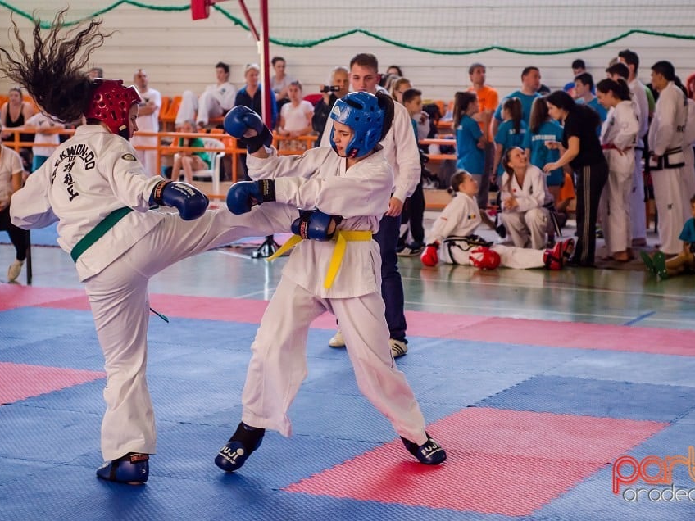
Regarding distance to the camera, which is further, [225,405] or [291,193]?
[225,405]

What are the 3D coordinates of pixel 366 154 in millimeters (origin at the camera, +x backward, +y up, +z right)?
(-4152, 447, 81)

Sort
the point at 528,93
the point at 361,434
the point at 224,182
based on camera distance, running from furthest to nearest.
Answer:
the point at 224,182, the point at 528,93, the point at 361,434

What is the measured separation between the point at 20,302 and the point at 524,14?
10.6 metres

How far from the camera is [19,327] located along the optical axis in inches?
286

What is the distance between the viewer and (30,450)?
4.44 m

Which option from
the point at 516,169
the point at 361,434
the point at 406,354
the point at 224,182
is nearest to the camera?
the point at 361,434

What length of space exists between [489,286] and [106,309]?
18.4 ft

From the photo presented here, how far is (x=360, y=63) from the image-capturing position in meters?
5.99

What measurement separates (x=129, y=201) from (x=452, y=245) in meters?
6.88

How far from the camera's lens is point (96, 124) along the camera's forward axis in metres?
4.16

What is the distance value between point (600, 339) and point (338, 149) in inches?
137

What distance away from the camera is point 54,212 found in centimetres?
423

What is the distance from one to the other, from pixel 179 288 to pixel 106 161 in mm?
5124

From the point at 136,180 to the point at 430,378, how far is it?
2549mm

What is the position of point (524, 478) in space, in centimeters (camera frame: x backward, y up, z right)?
(-408, -90, 73)

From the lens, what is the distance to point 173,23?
18979 millimetres

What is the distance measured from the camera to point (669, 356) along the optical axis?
251 inches

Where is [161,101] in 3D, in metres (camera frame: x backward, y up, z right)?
(-18.54, 2.98, -3.49)

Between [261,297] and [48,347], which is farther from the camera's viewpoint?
[261,297]

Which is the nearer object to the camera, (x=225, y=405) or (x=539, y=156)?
(x=225, y=405)

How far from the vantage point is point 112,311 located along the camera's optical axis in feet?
13.3

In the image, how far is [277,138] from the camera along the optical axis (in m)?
13.6
